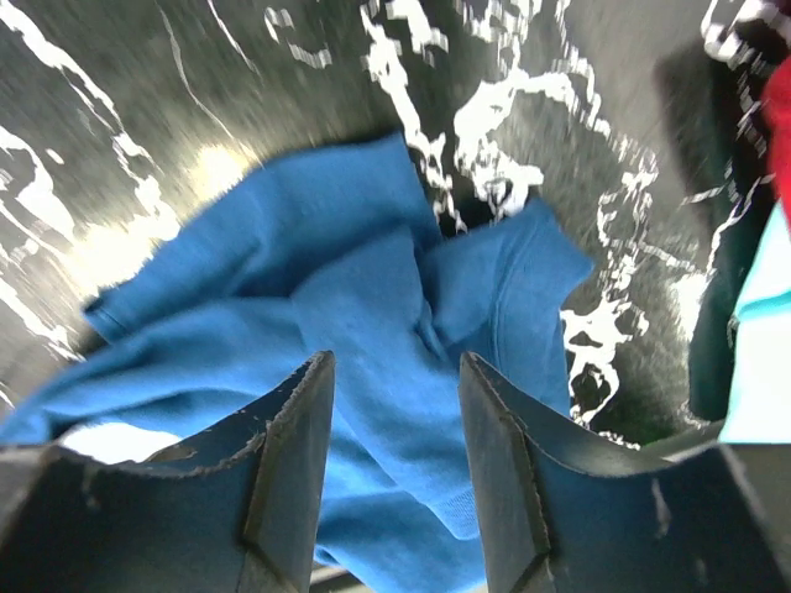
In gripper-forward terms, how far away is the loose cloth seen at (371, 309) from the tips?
3.1 cm

